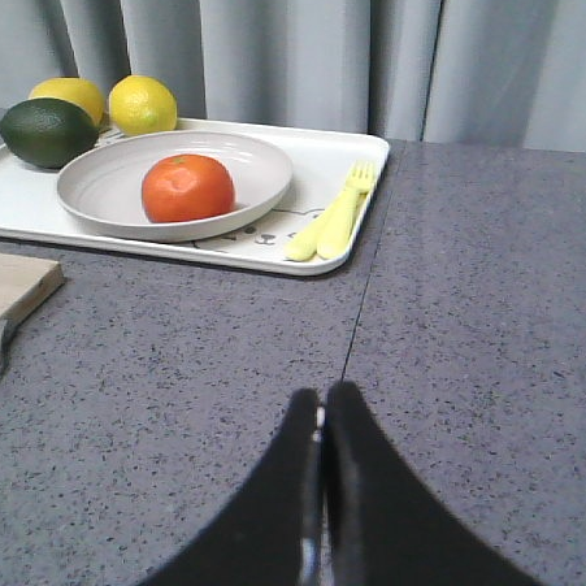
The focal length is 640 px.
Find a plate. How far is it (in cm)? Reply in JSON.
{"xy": [98, 186], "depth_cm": 58.2}
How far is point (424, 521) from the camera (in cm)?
7.2
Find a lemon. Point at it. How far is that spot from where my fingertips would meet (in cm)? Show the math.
Where the fingertips would meet: pixel (336, 434), depth ≈ 11.7 cm
Lemon: pixel (140, 104), depth ≈ 64.0 cm
Forward = object depth − fingertip depth = 64.0 − 11.7 = 52.3 cm
Right of the fingertips ≈ -18.2 cm
Down from the fingertips ≈ -18.6 cm
Total distance = √(forward² + right² + down²) = √(52.3² + (-18.2)² + (-18.6)²) = 58.4 cm
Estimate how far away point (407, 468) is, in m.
0.09
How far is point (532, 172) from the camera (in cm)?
62.5
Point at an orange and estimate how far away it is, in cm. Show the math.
Location: (187, 189)
Edge pixels: (142, 194), (232, 179)
Apparent span = √((232 − 142)² + (194 − 179)²) = 91 px
Real span ≈ 6.8 cm
Distance = focal length × real span / apparent span = 640 × 6.8 / 91 = 47.8 cm
